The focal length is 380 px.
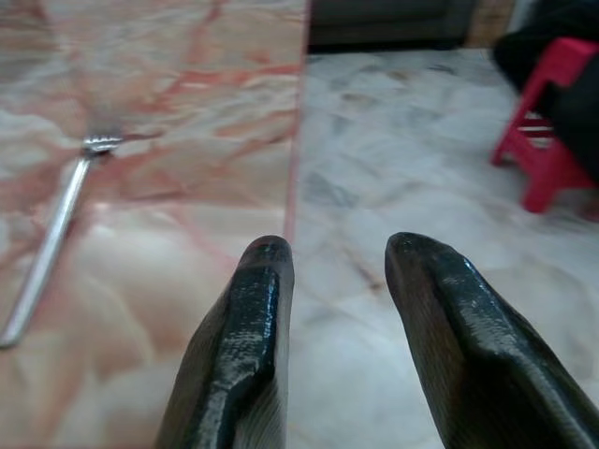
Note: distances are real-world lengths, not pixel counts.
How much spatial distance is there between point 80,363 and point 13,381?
0.024 meters

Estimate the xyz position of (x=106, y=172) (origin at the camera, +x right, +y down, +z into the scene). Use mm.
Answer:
(-127, -32, 248)

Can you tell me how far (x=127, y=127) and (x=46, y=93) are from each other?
135 mm

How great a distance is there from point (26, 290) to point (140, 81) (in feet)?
0.848

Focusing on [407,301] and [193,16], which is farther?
[193,16]

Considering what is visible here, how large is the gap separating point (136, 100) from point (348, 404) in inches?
30.66

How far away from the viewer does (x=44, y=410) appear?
0.443 feet

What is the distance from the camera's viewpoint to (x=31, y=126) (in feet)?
0.998

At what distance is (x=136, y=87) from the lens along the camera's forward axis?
35.6 cm

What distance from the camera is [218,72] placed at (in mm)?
375

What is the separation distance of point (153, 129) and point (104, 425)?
0.713ft

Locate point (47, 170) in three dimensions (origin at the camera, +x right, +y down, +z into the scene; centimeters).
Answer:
(-17.1, -3.4, 25.3)

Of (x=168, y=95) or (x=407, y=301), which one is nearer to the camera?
(x=407, y=301)

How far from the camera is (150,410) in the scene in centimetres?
13.3

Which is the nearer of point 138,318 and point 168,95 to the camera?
point 138,318

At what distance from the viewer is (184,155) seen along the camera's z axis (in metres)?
0.259

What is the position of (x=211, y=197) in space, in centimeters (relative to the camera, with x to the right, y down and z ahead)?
(-5.2, -1.3, 22.3)

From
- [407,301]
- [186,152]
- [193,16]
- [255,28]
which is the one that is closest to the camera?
[407,301]

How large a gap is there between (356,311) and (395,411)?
25.6 cm

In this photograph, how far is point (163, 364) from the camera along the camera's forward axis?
0.146 m

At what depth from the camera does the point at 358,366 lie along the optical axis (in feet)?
2.964

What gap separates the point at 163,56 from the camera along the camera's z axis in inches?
16.73

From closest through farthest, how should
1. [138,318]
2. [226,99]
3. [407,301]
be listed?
[407,301], [138,318], [226,99]
